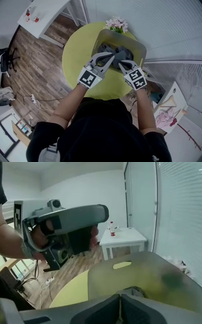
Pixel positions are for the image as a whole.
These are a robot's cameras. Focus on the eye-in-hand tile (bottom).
Which is closest to the camera between pixel (93, 217) and pixel (152, 192)? -> Pixel (93, 217).
What's the length of the vector from pixel (104, 214) to pixel (130, 241)? -> 92.1 cm.
Work out how far pixel (121, 200) is from the camera's viewpoint. -> 242.3 cm.
Range to pixel (56, 192)? -> 270.2 cm.
What's the distance to pixel (104, 214) from the camera position? -> 10.9 cm.
